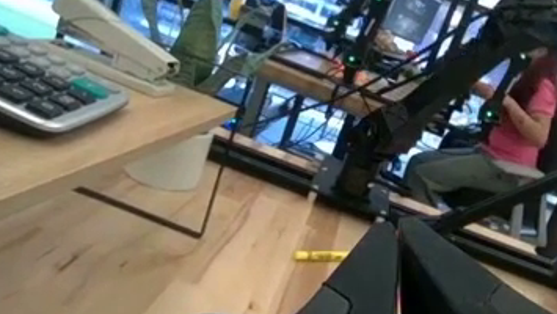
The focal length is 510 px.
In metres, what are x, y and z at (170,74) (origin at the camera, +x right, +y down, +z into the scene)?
(-0.094, -0.073, 0.466)

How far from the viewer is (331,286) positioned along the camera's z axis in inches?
2.91

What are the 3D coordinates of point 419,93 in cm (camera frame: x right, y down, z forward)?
(19.8, -8.9, 69.2)

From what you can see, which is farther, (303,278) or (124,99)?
(303,278)

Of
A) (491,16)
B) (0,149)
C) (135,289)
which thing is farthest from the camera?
(491,16)

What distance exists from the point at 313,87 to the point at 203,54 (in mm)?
1460

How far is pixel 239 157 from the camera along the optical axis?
79.7cm

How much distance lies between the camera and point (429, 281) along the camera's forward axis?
3.00 inches

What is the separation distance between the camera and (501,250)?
0.764m

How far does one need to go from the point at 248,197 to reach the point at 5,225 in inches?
11.95

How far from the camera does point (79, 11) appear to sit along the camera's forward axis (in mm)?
463

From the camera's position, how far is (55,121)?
297 millimetres

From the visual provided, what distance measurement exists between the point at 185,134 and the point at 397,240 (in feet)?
1.084

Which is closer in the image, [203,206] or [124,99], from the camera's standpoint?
[124,99]

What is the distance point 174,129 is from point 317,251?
289 millimetres

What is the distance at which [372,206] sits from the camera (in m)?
0.761

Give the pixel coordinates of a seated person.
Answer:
(524, 118)

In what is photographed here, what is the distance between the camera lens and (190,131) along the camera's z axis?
416 mm
